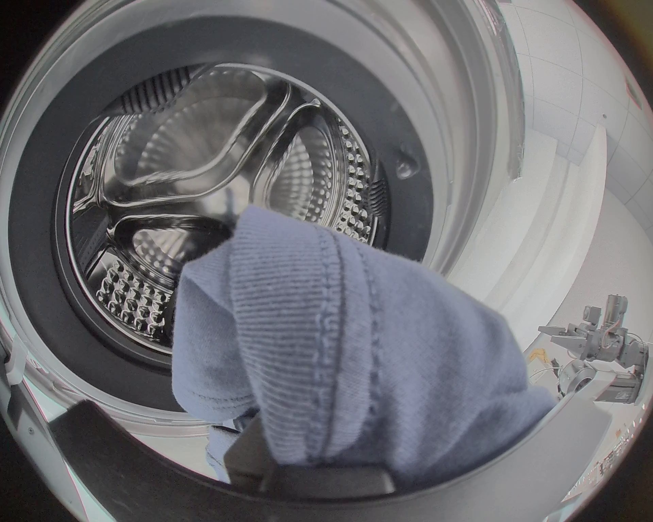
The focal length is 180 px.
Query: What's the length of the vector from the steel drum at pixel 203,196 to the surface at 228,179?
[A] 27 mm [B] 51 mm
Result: B
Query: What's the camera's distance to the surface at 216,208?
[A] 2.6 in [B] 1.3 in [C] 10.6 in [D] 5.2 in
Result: C
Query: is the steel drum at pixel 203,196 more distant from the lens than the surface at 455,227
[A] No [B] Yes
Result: B
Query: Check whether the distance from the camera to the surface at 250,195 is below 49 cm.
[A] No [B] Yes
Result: B
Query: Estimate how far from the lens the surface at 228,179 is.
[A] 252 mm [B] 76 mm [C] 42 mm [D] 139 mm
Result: A
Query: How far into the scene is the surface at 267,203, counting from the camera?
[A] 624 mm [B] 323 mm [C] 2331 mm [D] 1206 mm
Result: B
